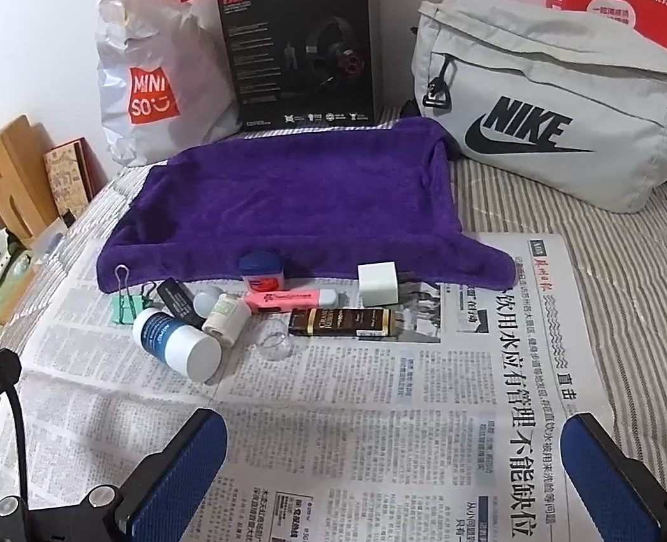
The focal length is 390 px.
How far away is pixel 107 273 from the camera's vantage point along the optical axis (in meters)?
0.367

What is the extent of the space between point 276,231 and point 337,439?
0.221 meters

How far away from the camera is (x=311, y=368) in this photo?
274mm

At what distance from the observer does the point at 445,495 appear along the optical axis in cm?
19.3

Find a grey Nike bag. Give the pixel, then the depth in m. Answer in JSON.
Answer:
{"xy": [566, 116], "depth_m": 0.325}

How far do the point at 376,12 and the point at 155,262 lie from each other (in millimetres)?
427

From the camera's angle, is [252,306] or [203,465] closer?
[203,465]

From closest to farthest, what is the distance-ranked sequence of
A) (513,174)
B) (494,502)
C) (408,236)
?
(494,502), (408,236), (513,174)

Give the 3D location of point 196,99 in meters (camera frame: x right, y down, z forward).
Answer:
(-0.205, -0.248, 0.513)

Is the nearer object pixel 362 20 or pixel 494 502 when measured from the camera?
pixel 494 502

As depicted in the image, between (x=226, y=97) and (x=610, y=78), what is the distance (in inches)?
20.30

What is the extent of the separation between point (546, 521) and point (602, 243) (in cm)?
27.2

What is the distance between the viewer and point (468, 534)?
0.571ft

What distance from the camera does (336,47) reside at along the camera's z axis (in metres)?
0.469

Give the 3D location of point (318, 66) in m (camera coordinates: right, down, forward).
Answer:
(-0.029, -0.283, 0.493)

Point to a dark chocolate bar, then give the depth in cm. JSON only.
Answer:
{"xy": [341, 322], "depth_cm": 28.8}

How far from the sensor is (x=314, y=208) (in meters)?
0.405

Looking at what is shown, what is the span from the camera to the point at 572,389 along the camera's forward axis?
8.66 inches

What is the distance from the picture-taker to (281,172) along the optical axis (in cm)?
47.1
